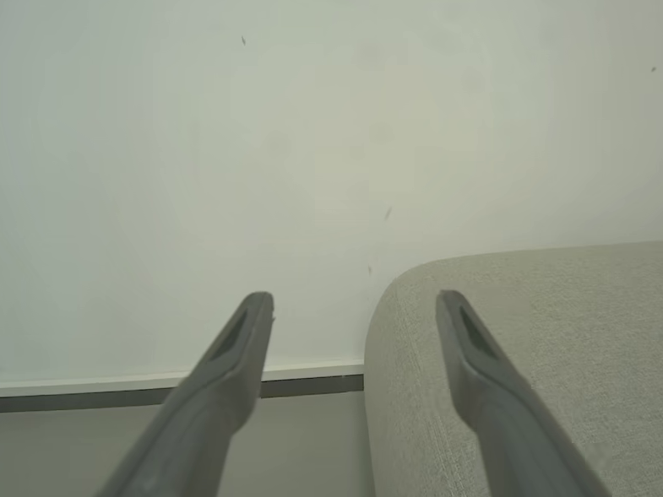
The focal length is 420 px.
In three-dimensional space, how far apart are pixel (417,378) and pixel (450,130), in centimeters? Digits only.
37.9
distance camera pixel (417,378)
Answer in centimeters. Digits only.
34.2
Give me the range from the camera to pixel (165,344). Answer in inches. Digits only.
28.5
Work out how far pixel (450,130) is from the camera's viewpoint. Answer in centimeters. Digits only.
58.0
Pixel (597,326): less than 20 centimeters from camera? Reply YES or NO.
NO
